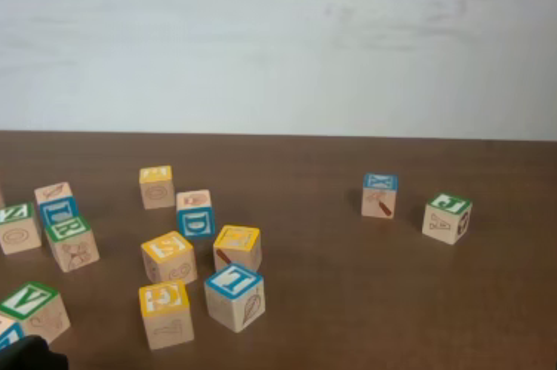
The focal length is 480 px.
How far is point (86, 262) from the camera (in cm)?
40.0
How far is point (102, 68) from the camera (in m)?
0.61
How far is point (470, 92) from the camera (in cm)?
58.4
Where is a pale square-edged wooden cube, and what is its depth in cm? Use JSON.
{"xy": [165, 302], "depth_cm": 31.5}
